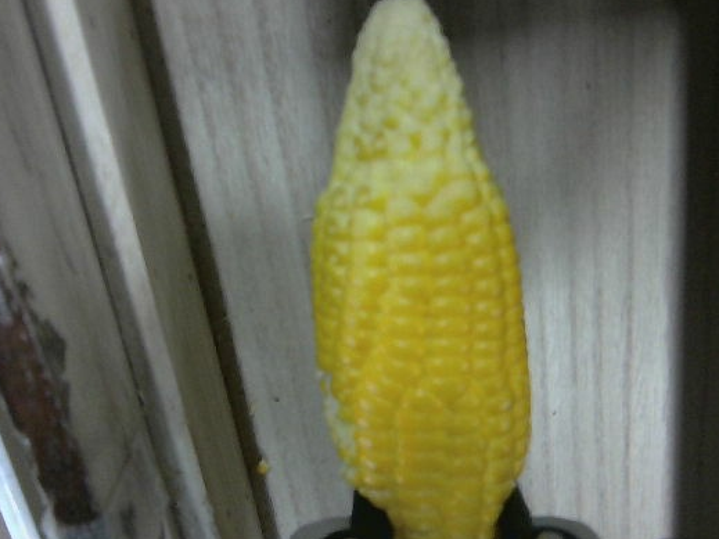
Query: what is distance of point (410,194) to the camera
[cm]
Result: 11.6 cm
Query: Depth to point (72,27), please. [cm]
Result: 12.4 cm
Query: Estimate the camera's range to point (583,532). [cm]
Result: 11.4 cm
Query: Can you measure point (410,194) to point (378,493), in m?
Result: 0.058 m
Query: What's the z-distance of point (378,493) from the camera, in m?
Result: 0.125 m
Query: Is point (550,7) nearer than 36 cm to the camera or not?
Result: Yep
